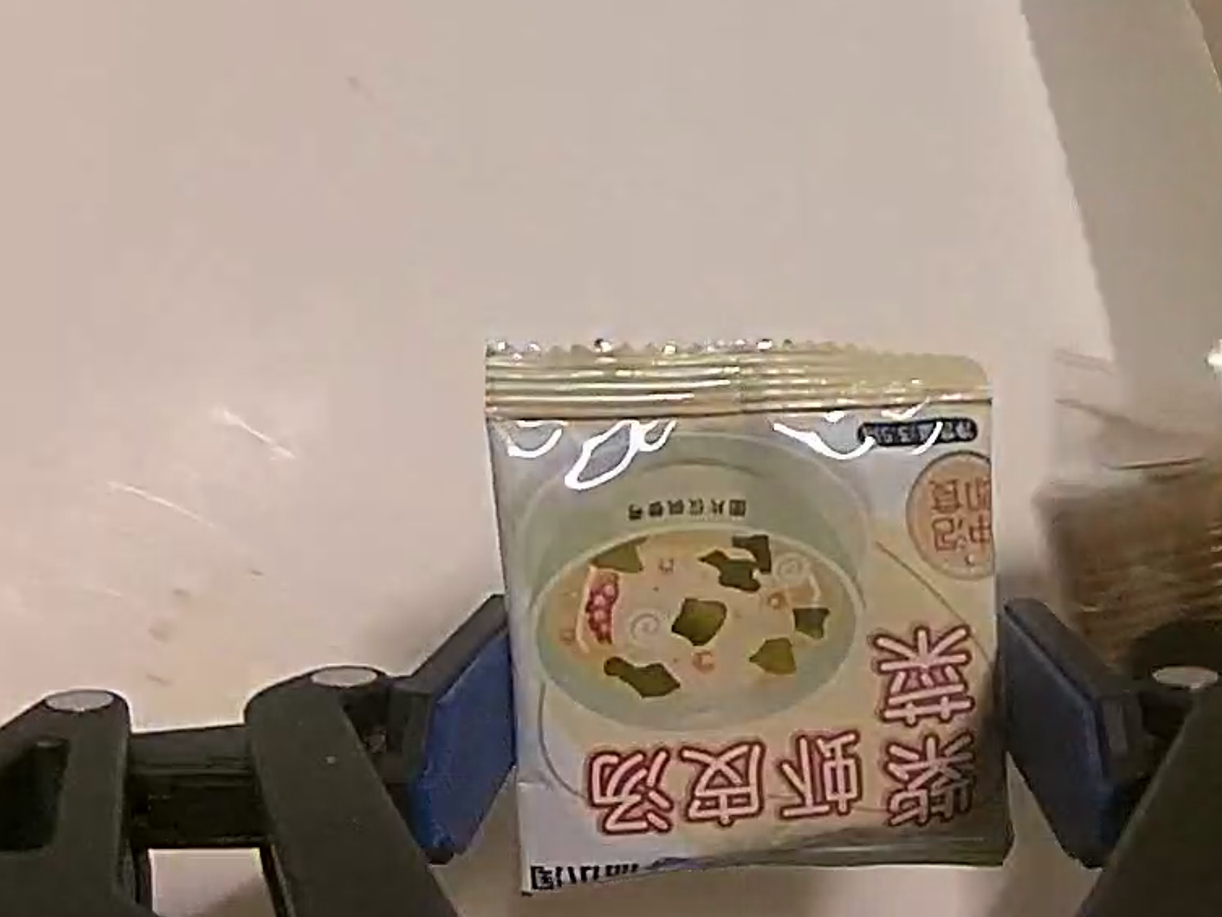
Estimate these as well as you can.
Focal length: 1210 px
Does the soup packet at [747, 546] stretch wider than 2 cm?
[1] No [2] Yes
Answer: 2
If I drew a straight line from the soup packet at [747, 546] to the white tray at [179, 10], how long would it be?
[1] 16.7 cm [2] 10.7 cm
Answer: 1
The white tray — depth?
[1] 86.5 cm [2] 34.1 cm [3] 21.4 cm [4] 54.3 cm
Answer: 3
